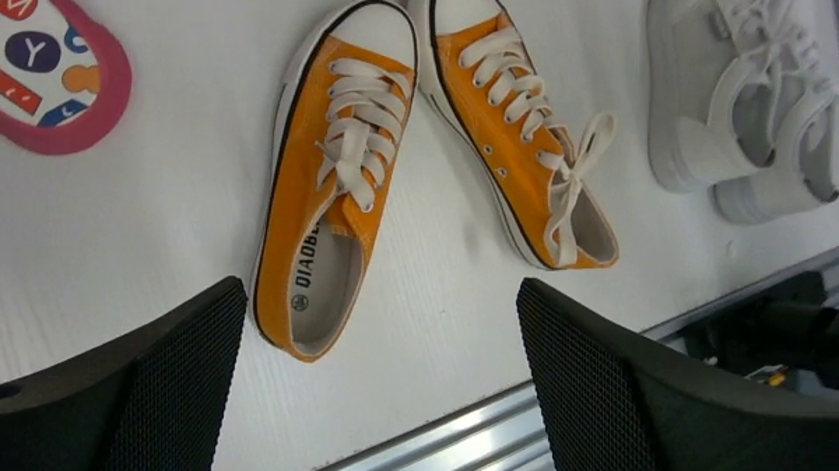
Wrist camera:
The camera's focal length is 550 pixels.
**Question:** How far off is the orange canvas sneaker seen at (350, 80) from the hand's fingertips? I need it in millimeters.
**Answer:** It measures 233 mm.

**Question:** How much farther forward along the gripper's axis is the white sneaker seen at (713, 52) than the fingertips? I need it in millimeters.
**Answer:** Around 325 mm to go.

**Question:** Which way should the end effector shift to line up with the white sneaker seen at (713, 52), left or right?
**Answer:** That's right.

**Question:** depth from camera for the pink flip-flop
I need it in millimeters.
**Answer:** Close to 298 mm.

